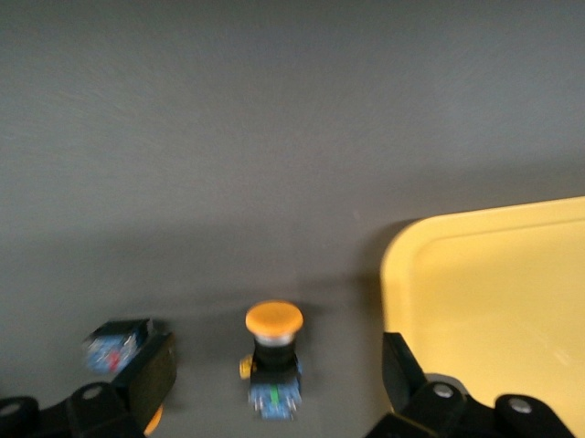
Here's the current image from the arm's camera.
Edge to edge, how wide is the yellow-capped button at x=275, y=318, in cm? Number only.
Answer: 3.8
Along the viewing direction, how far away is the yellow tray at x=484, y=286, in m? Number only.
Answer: 0.252
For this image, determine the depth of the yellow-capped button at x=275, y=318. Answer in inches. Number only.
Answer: 9.3
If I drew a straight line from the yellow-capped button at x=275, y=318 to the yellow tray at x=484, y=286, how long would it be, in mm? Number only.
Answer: 151
